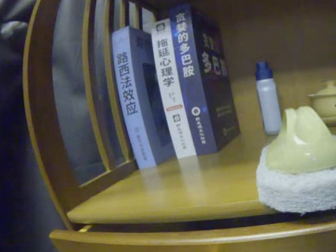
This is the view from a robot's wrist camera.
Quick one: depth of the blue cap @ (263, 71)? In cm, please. 39.0 cm
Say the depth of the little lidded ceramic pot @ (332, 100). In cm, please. 32.2 cm
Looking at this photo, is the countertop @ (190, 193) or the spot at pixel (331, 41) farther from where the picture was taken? the spot at pixel (331, 41)
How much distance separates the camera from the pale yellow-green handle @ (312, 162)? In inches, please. 4.6 in
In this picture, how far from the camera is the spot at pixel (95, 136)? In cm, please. 34.1 cm
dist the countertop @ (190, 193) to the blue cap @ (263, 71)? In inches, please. 11.3 in
